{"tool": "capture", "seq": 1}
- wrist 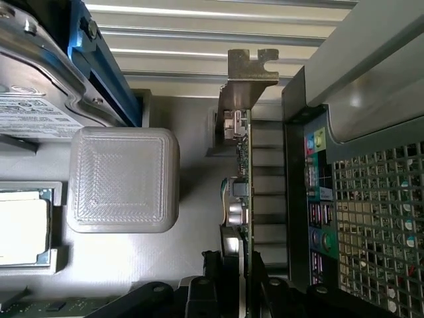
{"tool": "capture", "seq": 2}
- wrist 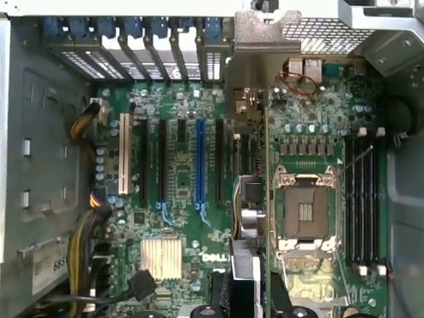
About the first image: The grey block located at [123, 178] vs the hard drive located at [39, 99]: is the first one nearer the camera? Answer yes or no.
yes
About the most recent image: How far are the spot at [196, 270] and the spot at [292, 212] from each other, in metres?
As the crow flies, the spot at [196, 270] to the spot at [292, 212] is 0.124 m.
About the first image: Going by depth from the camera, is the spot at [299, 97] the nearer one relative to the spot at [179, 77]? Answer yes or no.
yes
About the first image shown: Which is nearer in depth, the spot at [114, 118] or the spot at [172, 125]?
Between the spot at [114, 118] and the spot at [172, 125], the one closer to the camera is the spot at [114, 118].
